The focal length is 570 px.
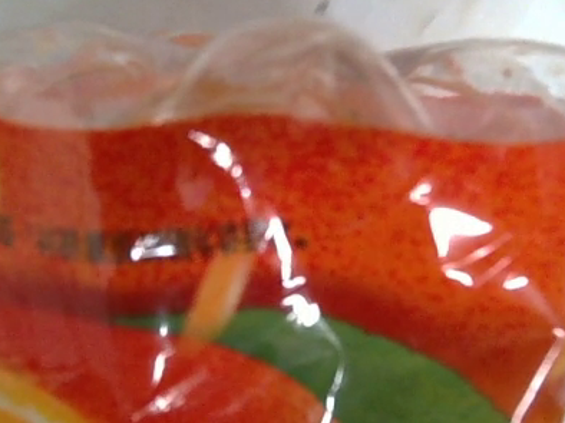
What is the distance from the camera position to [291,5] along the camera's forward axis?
0.104 metres

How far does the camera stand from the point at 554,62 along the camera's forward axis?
11.6 cm

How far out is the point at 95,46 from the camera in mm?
97

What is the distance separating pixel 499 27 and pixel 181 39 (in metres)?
0.061

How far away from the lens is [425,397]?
6.1 centimetres

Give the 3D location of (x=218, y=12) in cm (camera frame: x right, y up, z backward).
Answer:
(-1.2, 3.6, -10.2)

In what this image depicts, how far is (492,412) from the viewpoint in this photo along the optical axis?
6.3 centimetres

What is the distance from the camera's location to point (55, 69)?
94mm

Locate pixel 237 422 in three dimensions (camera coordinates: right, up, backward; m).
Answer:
(-0.005, -0.022, -0.058)

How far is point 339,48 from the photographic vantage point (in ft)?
0.346

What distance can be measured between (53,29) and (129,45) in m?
0.014

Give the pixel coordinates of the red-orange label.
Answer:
(268,340)

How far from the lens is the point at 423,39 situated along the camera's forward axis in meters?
0.110
